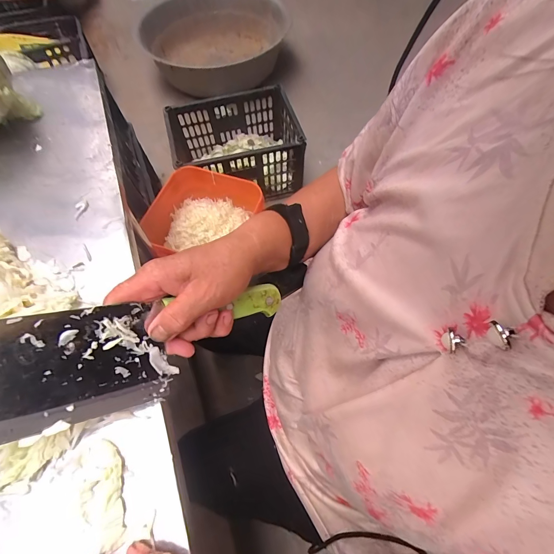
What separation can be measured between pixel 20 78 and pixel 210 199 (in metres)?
0.629

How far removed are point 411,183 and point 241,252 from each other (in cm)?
14.0

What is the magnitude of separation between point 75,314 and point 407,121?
0.287m

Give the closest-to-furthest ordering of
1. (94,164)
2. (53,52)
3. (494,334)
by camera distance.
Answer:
(494,334) < (94,164) < (53,52)

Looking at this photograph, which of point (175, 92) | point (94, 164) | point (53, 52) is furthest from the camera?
point (175, 92)

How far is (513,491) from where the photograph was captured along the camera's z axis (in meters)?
0.155

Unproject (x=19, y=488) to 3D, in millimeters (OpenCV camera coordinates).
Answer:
(-198, 163, 238)

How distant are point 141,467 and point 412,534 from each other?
0.716 ft

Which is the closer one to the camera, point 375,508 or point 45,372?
point 45,372

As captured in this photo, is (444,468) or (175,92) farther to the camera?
(175,92)

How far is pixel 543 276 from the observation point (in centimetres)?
13.5

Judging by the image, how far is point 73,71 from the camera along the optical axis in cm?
46.9

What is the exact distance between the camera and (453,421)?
0.181m

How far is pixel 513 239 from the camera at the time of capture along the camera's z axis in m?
0.152

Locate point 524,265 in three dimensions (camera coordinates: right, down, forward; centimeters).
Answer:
(11.7, -0.6, 14.5)

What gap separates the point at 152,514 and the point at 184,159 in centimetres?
136.8

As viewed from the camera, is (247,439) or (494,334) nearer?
(494,334)

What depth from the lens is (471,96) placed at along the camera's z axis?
199mm

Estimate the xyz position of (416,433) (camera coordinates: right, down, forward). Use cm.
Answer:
(9.2, 10.4, 20.5)

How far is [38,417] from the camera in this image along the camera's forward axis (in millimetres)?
218

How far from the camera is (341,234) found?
31.4 cm

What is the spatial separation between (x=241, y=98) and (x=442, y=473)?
1345mm

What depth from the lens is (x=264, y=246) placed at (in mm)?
279
